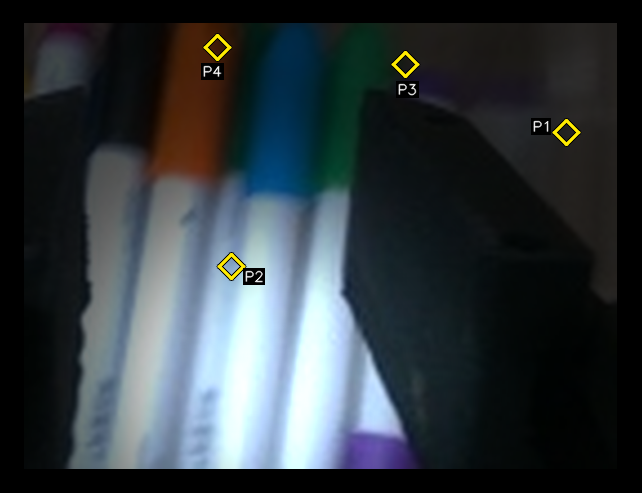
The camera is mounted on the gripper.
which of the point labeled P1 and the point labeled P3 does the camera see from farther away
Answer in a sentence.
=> I'd go with the point labeled P3.
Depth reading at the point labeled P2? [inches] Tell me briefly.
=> 9.3 inches from the camera.
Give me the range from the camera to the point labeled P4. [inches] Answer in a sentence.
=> I'd estimate 9.3 inches.
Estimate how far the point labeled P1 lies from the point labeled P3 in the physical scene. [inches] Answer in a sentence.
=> I get 5.6 inches.
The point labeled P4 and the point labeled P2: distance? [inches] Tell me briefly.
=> Somewhere around 2.1 inches.
